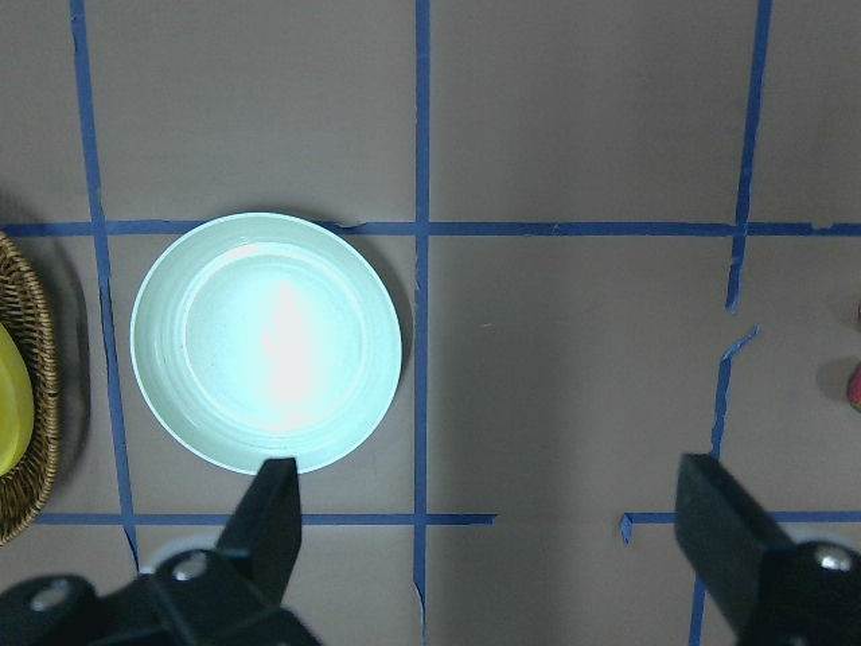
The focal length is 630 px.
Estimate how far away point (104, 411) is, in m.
0.489
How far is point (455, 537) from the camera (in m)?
0.517
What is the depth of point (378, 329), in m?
0.463
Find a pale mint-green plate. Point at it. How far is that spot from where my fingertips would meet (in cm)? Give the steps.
Where the fingertips would meet: at (486, 473), depth ≈ 15.9 cm
Pale mint-green plate: at (267, 333), depth ≈ 47.1 cm
Ahead = object depth - fingertip depth = 47.1 - 15.9 = 31.2 cm
Right of the fingertips ≈ -14.2 cm
Down from the fingertips ≈ -2.9 cm
Straight-line distance = √(ahead² + right² + down²) = √(31.2² + (-14.2)² + (-2.9)²) = 34.4 cm
